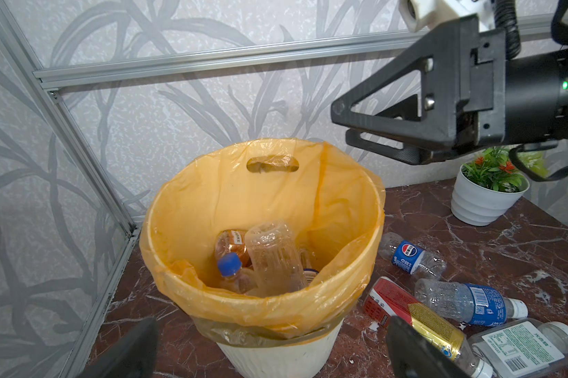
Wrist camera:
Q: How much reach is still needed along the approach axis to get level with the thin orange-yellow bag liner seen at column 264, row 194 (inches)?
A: 12.5 inches.
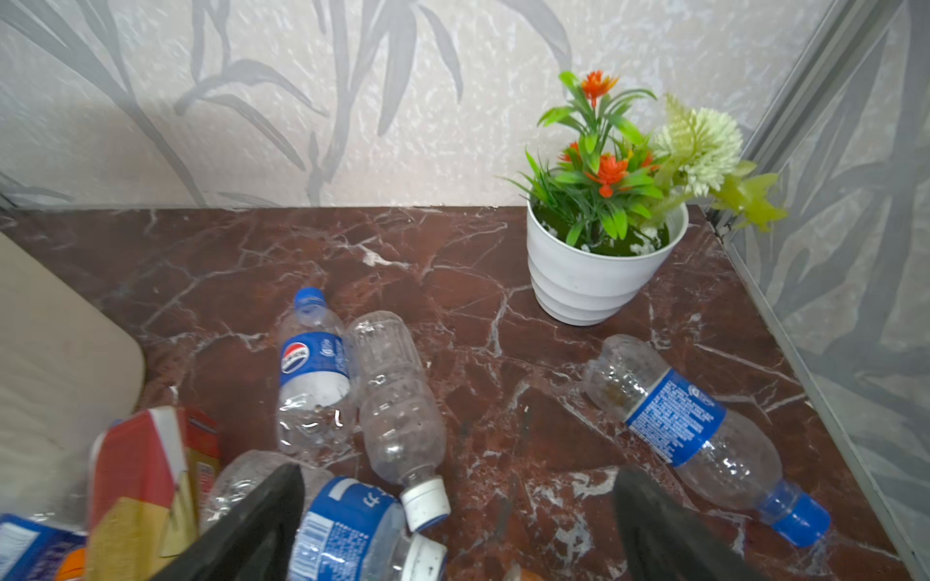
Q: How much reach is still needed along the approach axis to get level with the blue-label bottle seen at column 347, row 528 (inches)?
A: 2.2 inches.
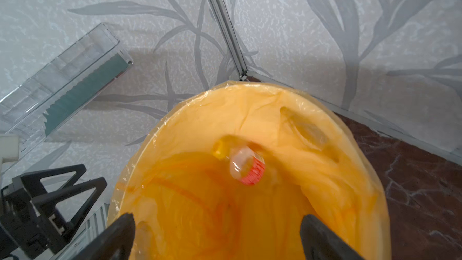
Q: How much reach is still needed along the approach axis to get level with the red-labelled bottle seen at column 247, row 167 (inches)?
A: 7.5 inches.
